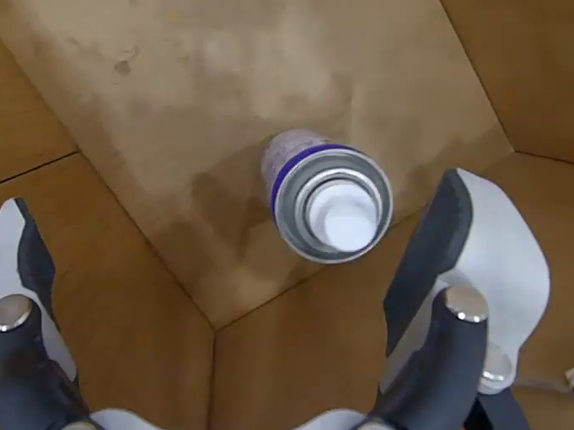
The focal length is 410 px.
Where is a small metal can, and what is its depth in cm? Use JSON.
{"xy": [331, 199], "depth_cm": 13.7}
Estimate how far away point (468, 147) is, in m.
0.242
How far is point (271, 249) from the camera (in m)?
0.257
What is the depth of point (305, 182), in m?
0.144
